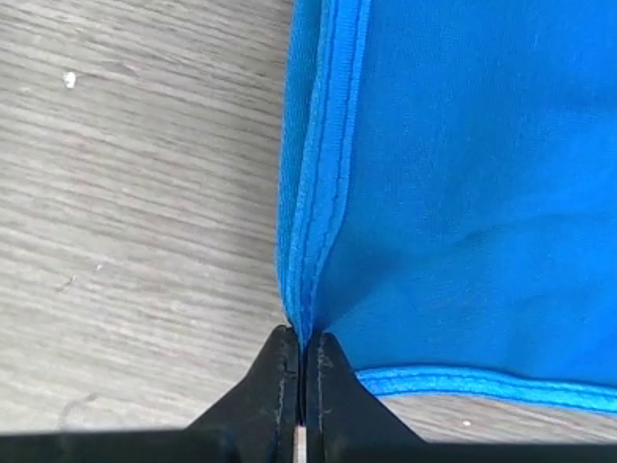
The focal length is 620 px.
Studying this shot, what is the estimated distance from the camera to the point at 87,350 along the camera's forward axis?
18.0cm

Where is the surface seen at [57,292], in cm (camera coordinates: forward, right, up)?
(17.3, -7.1, -1.7)

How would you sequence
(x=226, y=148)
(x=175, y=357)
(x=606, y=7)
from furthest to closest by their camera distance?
(x=175, y=357) > (x=226, y=148) > (x=606, y=7)

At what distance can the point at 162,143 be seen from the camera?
0.514ft

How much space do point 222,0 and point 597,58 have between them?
0.281 ft

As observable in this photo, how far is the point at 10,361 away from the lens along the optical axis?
182 mm

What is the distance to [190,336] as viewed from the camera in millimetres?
176

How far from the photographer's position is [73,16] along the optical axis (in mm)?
147

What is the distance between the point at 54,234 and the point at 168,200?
34mm

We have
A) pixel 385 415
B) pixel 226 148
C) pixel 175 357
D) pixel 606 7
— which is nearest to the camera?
pixel 385 415

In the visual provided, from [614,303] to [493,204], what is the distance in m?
0.045

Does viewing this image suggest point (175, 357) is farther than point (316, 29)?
Yes

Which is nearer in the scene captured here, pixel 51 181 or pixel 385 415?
pixel 385 415

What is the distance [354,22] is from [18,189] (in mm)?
96

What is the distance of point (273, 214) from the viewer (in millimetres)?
162

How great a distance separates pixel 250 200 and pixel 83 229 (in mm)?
46

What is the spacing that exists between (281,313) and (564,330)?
77mm

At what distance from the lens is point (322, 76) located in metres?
0.141

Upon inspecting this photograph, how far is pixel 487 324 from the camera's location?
16.4 cm

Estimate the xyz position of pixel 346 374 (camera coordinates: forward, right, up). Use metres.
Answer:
(0.111, 0.007, -0.026)

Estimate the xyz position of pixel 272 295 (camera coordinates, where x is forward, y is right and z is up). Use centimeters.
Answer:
(17.0, -1.0, -1.8)

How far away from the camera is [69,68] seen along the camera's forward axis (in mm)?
151
